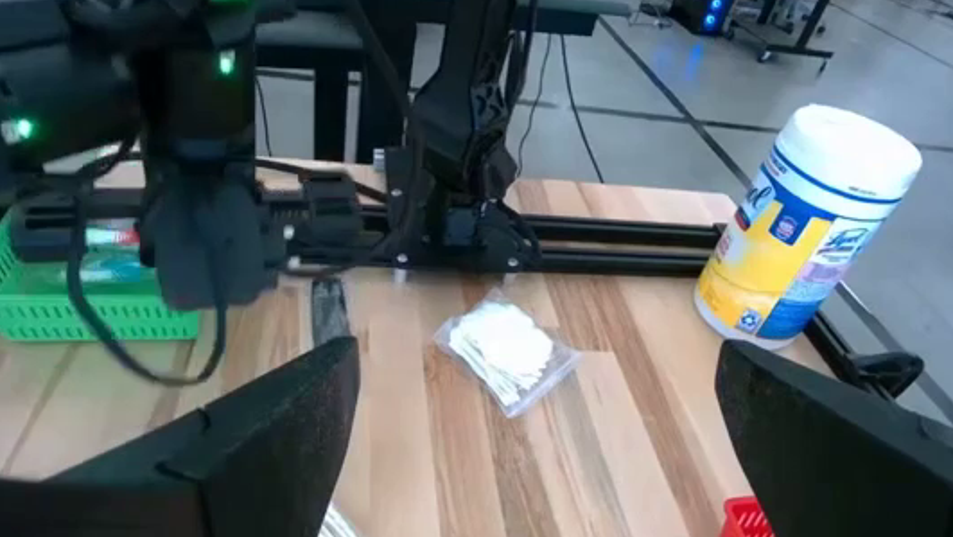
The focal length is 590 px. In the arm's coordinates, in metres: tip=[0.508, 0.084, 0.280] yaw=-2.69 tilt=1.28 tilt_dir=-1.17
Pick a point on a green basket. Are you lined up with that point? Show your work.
Green basket: at (24, 306)
Spot straight below the gripper: below the picture
Offset right in the picture ≈ -0.289 m
Offset up in the picture ≈ 0.216 m
Picture right, in the arm's axes = (cos(yaw), sin(yaw)) = (cos(-2.69), sin(-2.69)) = (-0.900, -0.436)
Picture up, in the arm's axes = (-sin(yaw), cos(yaw)) = (0.436, -0.900)
Move = offset right · picture right + offset up · picture up = -0.289 · (-0.900, -0.436) + 0.216 · (0.436, -0.900) = (0.354, -0.068) m
Target = tip + move = (0.508, 0.084) + (0.354, -0.068) = (0.862, 0.016) m
Length of the move = √(0.354² + (-0.068)²) = 0.360 m
Lined up (within 0.02 m)? 0.360 ≥ 0.02, so no
